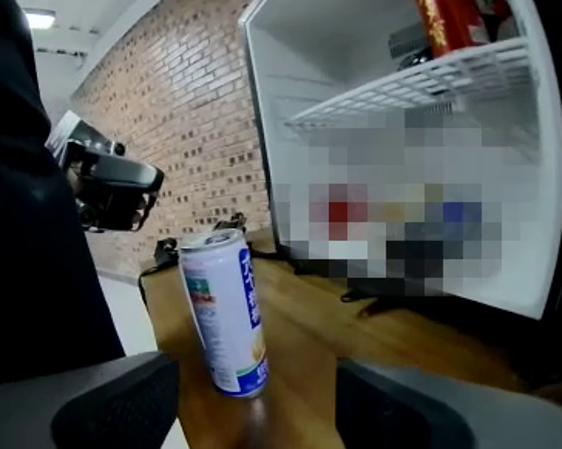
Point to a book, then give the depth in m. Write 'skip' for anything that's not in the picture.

skip

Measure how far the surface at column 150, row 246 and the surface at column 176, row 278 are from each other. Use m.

roughly 1.866 metres

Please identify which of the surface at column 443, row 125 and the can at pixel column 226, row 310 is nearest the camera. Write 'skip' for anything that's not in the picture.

the can at pixel column 226, row 310

